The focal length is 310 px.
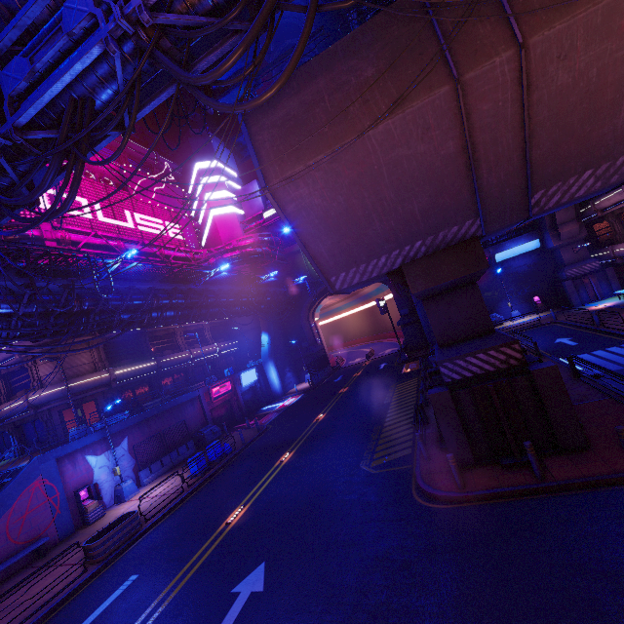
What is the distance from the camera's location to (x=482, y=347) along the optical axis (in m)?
11.0

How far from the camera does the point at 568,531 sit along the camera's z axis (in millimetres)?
7266

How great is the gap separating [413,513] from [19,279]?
17.5 m

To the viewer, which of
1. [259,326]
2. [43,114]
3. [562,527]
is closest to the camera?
[562,527]

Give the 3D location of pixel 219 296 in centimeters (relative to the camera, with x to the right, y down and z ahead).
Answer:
(-779, -128, 2639)

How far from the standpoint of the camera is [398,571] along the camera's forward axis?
7.78m

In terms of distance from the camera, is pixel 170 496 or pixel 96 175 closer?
pixel 170 496

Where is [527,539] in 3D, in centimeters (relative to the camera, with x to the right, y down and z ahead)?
(514, 542, 743)

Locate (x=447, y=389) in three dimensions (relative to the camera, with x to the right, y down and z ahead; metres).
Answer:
(4.75, 2.73, 10.98)

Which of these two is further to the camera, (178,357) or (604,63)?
(178,357)

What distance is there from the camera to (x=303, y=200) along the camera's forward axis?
997cm

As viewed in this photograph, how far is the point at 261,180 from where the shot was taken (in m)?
9.66

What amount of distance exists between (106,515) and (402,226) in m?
22.4

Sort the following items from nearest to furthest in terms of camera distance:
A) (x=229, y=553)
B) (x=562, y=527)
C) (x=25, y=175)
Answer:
(x=562, y=527) < (x=25, y=175) < (x=229, y=553)

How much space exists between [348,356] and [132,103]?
165 feet

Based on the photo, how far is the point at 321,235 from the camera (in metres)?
10.9

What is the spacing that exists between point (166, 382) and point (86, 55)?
3164cm

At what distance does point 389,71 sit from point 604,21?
468 cm

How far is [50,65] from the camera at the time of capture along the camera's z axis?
8.89 meters

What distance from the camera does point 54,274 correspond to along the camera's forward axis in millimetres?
14305

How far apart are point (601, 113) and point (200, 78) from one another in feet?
33.4

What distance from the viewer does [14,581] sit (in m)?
13.9

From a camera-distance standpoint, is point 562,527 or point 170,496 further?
point 170,496
